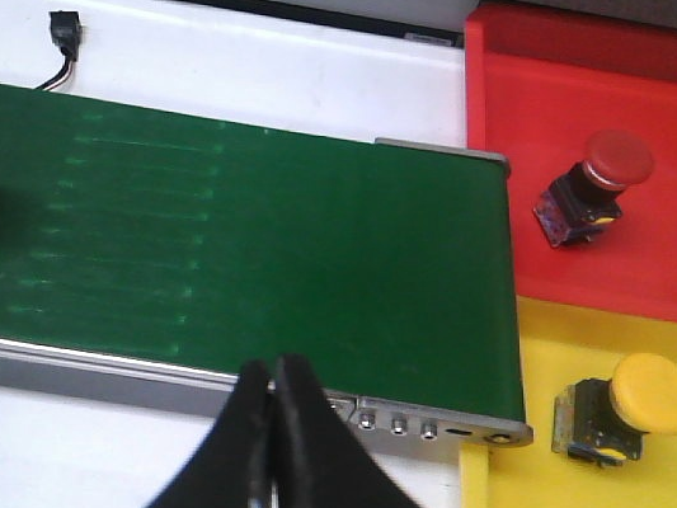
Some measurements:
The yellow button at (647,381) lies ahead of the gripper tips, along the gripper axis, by 149 mm.
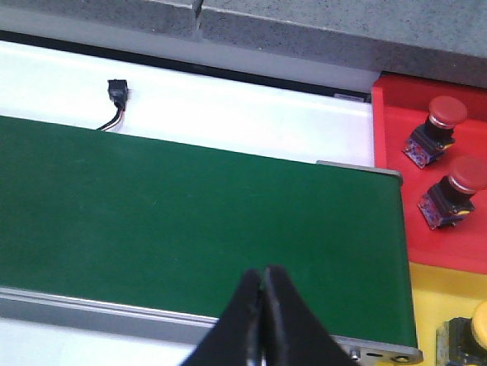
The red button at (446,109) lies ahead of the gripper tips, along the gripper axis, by 313 mm.
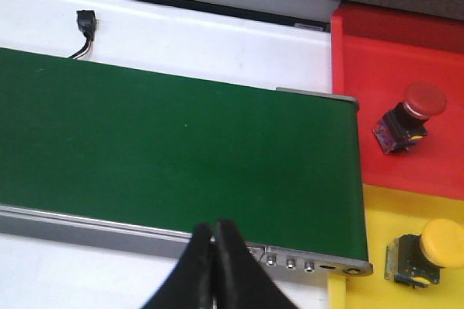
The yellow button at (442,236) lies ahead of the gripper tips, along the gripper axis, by 148 mm.
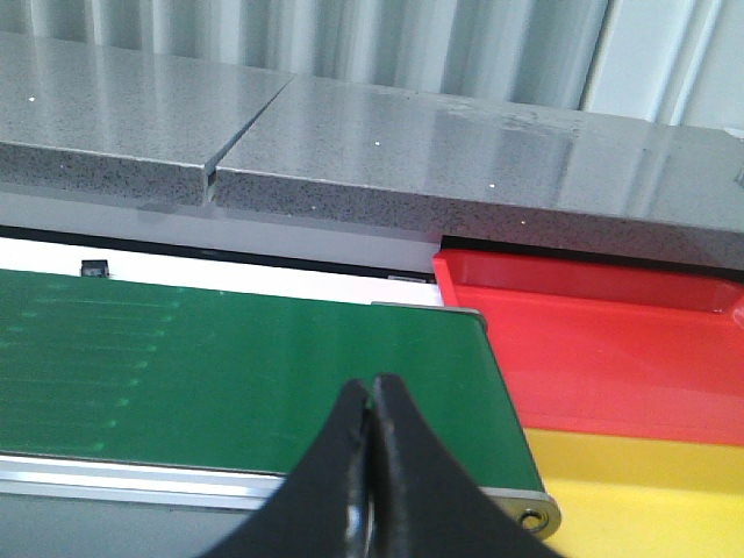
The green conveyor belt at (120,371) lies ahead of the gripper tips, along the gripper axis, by 154 mm.
